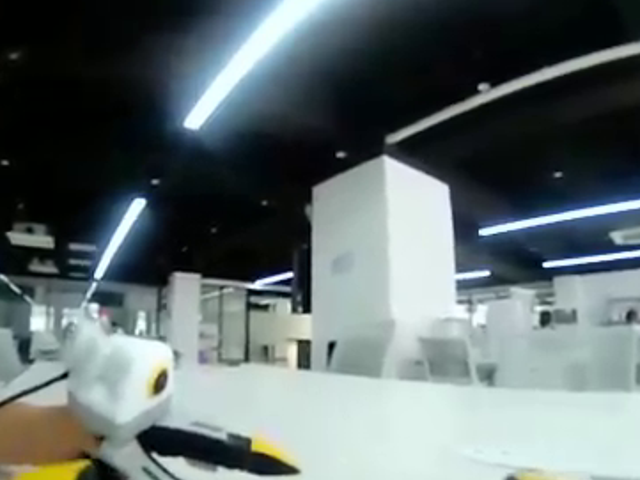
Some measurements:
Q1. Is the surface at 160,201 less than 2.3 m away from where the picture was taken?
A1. no

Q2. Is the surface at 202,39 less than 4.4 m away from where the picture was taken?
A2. yes

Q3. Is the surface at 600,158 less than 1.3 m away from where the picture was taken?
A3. no

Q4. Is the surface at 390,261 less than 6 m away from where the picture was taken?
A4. yes

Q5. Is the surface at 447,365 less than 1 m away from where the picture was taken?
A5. no

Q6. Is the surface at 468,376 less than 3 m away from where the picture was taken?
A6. yes

